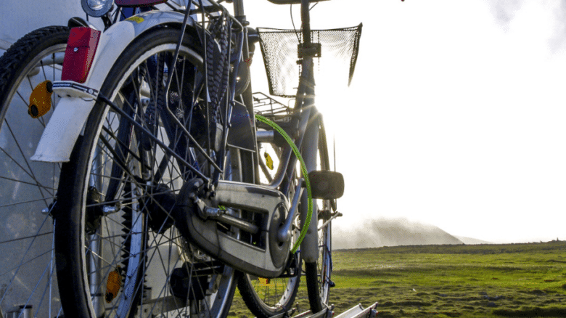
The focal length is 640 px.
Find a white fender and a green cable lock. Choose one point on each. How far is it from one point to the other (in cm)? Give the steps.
White fender: pixel (89, 90), depth ~ 105.0 cm
Green cable lock: pixel (304, 175), depth ~ 176.9 cm
Offset across the image ~ 51.6 cm
Depth offset = 176.9 - 105.0 = 71.9 cm
Straight-line distance = sqrt(offset across the image**2 + depth offset**2) = sqrt(51.6**2 + 71.9**2) = 88.5 cm
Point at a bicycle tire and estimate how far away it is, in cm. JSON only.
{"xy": [324, 242], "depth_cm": 225.1}
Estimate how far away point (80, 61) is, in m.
1.056
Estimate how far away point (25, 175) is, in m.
1.366
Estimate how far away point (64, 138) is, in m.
1.014
